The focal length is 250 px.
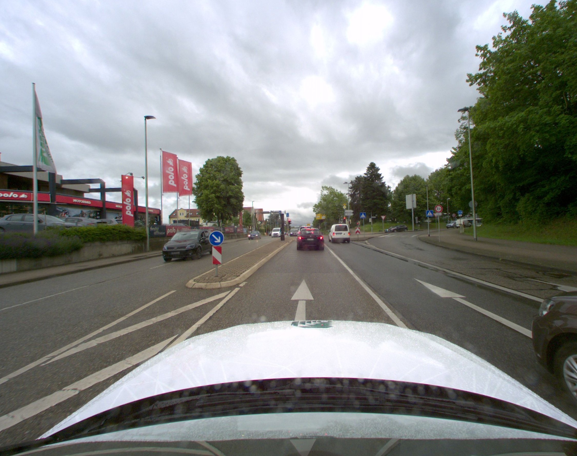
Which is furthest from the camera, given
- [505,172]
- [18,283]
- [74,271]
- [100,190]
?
[100,190]

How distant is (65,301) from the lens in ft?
20.1

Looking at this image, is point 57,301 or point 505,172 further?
point 505,172

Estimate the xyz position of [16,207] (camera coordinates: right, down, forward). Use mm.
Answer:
(-29023, -2216, 29284)

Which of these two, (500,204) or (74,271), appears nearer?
(74,271)

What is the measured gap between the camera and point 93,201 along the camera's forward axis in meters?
36.3

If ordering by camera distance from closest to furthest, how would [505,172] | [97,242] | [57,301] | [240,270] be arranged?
[57,301] → [240,270] → [97,242] → [505,172]

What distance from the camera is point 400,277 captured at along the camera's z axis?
23.3 feet

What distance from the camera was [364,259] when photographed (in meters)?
11.1

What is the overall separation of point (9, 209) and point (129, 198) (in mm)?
19764

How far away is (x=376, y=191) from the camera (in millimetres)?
71719

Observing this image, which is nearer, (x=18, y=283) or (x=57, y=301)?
(x=57, y=301)

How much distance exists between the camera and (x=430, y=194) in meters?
64.0

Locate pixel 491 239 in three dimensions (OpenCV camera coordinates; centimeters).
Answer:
(1617, 87, 1842)

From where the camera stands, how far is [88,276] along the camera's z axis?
9849mm

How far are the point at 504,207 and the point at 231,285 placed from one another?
90.2ft

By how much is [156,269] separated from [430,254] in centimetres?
1316

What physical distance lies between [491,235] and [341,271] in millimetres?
21657

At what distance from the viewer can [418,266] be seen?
28.8 feet

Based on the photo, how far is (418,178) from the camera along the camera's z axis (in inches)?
2585

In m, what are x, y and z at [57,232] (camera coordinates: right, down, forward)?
(-11.95, 0.22, 14.05)

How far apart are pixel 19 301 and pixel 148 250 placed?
14230 mm

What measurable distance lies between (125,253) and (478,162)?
2910cm
